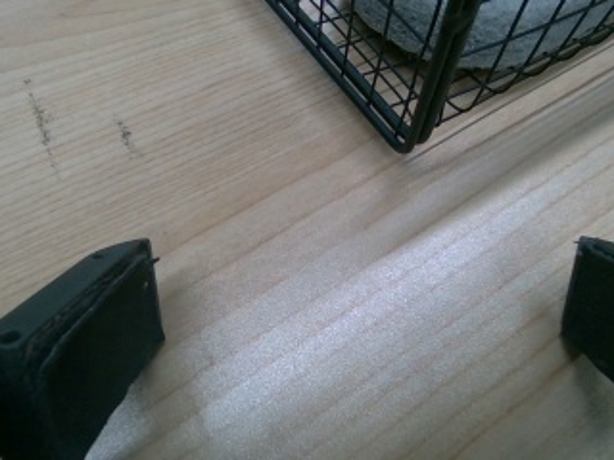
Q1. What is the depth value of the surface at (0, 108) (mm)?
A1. 129 millimeters

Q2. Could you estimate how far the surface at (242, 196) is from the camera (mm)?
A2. 113 millimeters

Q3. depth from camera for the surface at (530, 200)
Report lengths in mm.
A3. 110 millimeters

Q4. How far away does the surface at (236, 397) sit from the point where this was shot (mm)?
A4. 90 millimeters

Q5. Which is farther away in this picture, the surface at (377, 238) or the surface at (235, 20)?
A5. the surface at (235, 20)

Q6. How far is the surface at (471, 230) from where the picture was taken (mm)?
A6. 107 millimeters

